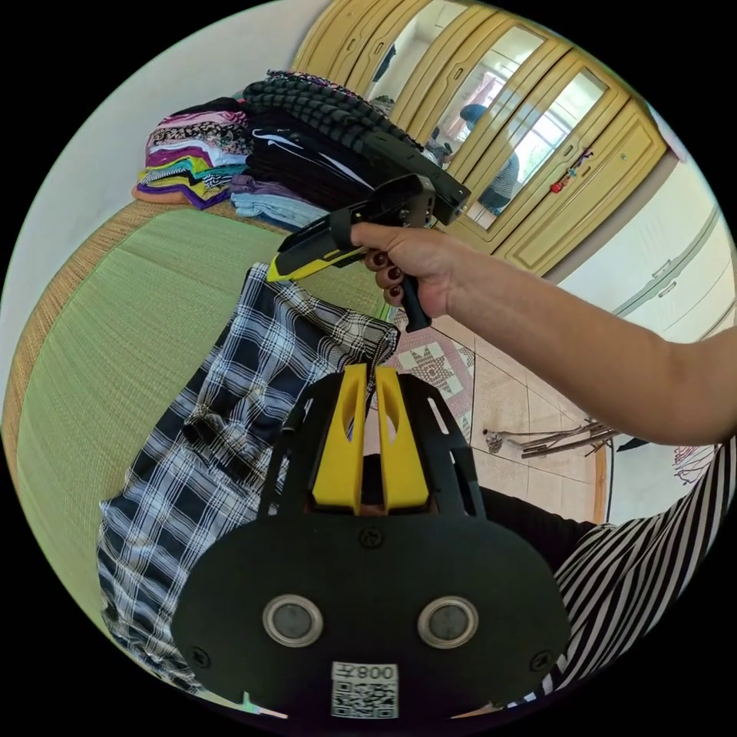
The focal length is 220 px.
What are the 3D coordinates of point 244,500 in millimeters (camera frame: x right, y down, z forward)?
(-182, 177, 248)

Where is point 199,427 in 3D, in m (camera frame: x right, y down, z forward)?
(-0.258, 0.076, 0.258)

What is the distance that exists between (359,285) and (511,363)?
185.1cm

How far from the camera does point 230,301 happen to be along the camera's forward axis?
36.8cm

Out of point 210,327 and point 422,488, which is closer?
point 422,488

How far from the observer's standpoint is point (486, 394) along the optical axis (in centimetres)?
149.5

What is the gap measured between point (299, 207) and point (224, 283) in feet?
0.907

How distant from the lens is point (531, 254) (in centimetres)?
119.6

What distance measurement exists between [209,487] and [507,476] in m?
1.753

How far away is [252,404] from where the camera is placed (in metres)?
0.294

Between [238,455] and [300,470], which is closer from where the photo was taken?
[300,470]

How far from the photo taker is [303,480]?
6.6cm

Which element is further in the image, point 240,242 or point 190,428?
point 240,242

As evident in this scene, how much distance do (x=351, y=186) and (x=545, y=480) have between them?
2.435 meters

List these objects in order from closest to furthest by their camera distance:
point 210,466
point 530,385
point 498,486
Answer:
point 210,466 < point 498,486 < point 530,385

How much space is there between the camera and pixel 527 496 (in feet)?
4.353

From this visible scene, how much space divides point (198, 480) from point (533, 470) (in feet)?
7.027

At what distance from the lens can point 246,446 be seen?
0.280m

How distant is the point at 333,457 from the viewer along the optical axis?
0.243 ft

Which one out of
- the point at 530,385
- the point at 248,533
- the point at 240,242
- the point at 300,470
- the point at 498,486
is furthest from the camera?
the point at 530,385

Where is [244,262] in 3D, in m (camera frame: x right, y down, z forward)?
(-0.297, -0.267, 0.414)

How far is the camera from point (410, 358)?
1.315 metres

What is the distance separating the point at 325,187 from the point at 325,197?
1.10 inches
